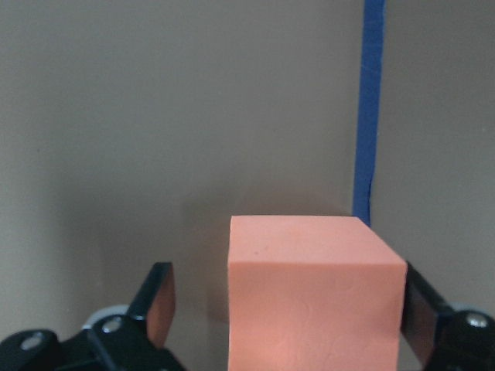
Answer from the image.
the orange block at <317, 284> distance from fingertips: 37 millimeters.
